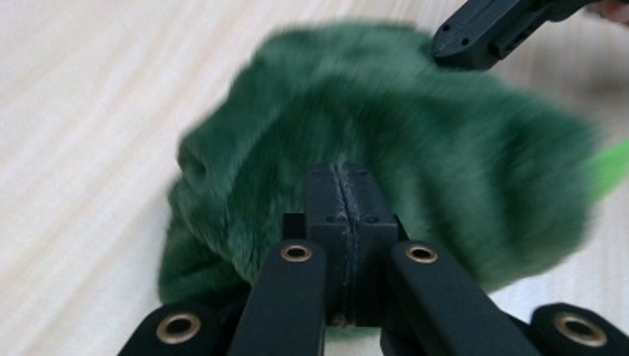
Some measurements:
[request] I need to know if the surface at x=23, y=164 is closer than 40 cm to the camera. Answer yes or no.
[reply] yes
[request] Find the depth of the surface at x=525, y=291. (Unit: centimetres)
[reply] 16 cm
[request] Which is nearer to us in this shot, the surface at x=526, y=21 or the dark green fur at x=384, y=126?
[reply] the dark green fur at x=384, y=126
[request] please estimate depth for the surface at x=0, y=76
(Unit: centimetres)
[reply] 21 cm
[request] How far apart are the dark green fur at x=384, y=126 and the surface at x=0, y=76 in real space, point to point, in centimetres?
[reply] 23 cm
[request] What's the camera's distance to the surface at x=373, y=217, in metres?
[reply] 0.08 m
